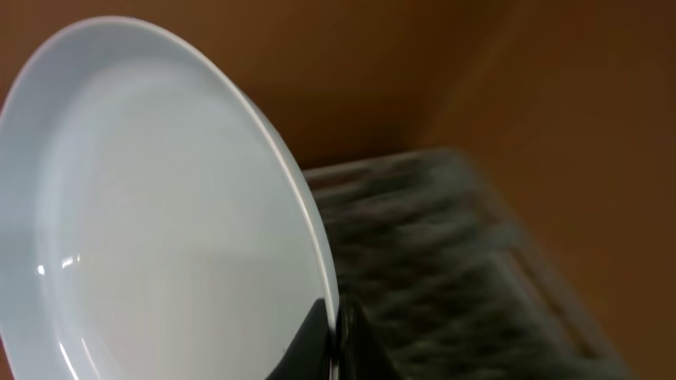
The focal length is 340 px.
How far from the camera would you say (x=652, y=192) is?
33.5 cm

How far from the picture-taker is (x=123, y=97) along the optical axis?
125 millimetres

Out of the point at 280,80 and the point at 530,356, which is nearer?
the point at 280,80

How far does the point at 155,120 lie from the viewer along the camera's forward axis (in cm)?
12.0

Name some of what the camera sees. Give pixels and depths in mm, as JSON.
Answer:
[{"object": "tilted light blue plate", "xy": [158, 211], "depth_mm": 127}]

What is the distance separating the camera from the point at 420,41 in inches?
16.37

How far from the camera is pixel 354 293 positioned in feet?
1.321

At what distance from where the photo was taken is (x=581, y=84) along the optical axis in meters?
0.370

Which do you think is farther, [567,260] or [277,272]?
[567,260]

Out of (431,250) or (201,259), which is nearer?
(201,259)

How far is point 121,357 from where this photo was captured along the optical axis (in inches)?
5.65

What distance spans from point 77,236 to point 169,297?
59 millimetres

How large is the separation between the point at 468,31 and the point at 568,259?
0.309 meters

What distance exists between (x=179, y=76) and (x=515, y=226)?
1.540 feet

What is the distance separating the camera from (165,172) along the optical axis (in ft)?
0.404

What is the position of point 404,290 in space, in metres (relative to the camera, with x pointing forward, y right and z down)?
(0.421, 0.085, 0.125)

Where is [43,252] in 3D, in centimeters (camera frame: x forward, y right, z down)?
(15.5, -13.3, 2.9)

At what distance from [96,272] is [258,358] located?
0.089 m
